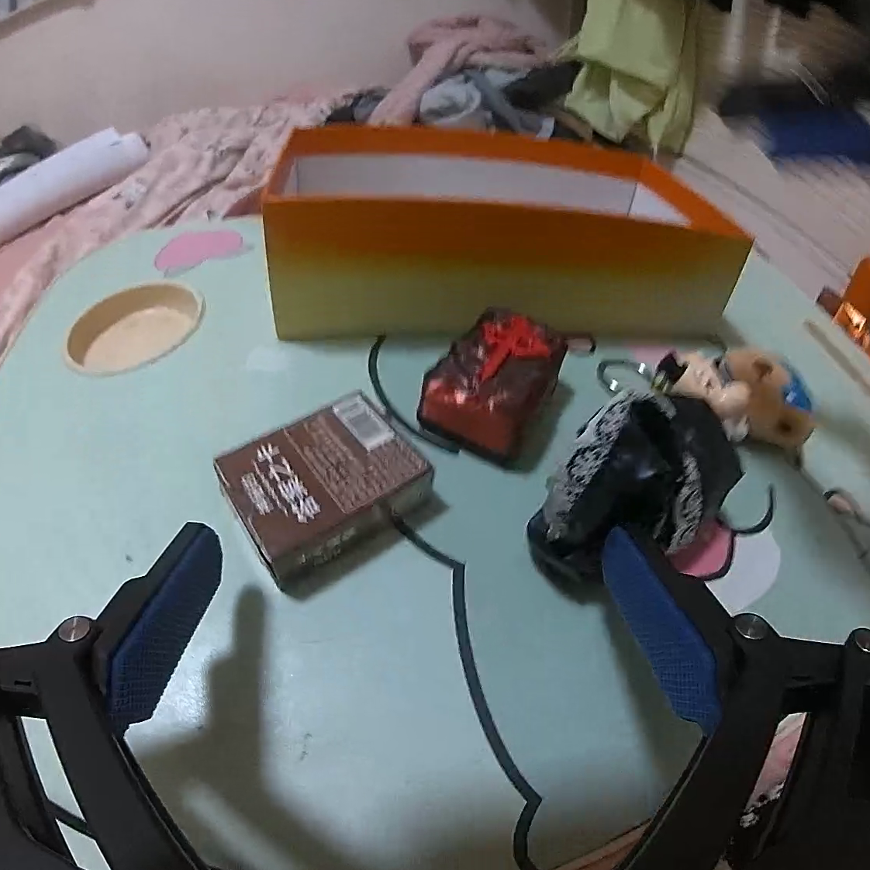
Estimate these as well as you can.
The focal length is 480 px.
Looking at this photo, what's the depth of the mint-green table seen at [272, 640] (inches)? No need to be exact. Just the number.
5

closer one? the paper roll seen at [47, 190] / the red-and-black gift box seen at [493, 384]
red-and-black gift box

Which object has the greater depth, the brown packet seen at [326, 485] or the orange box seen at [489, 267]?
orange box

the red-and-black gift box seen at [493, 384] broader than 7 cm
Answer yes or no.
No.

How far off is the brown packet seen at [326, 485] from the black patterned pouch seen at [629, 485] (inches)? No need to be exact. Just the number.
3

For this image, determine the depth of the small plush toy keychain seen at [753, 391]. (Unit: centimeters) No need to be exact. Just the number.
17

